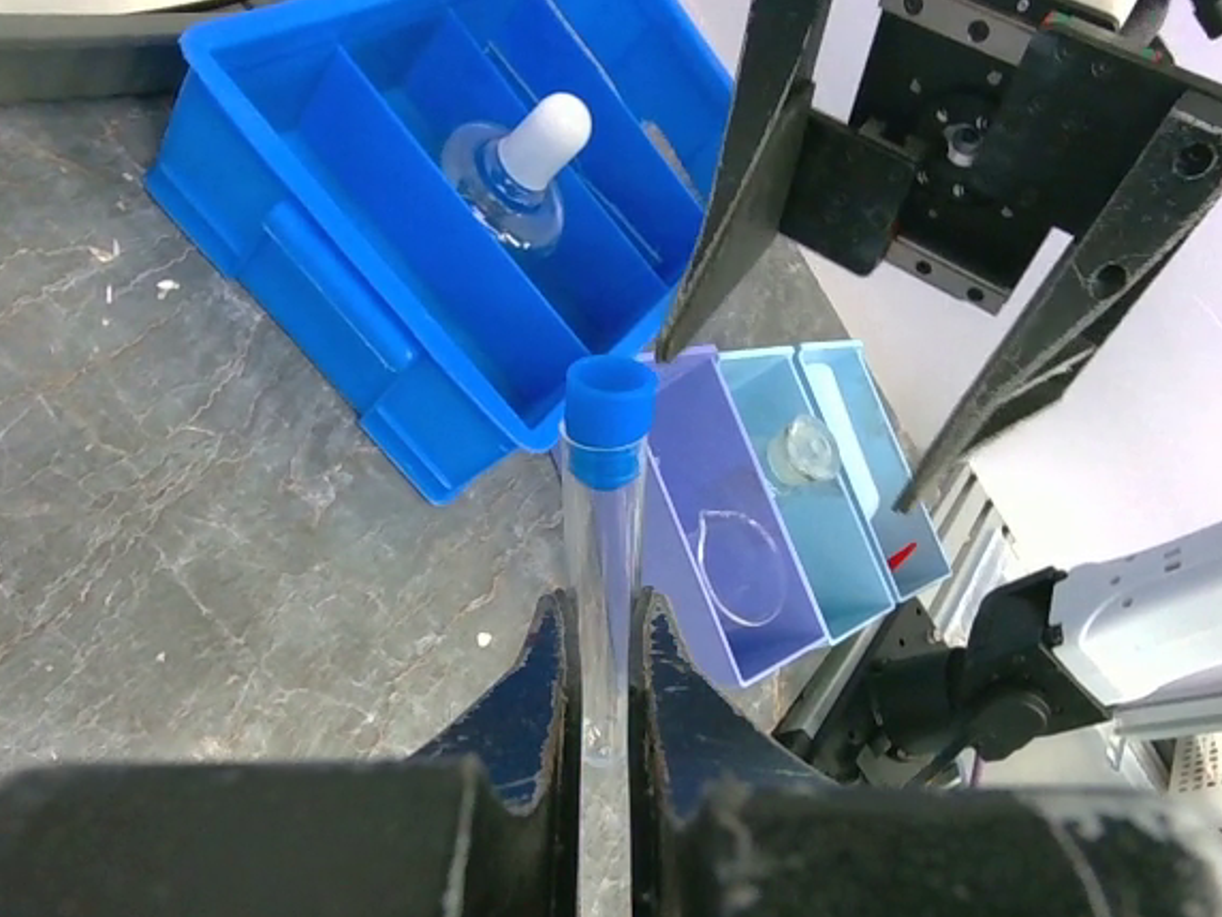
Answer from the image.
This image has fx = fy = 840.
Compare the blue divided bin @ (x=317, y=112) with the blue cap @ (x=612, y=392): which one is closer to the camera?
The blue cap, it seems.
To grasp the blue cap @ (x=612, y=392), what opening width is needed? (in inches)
About 0.5 in, judging by the image.
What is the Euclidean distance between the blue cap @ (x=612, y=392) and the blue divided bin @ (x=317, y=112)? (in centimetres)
Somewhere around 35.7 cm.
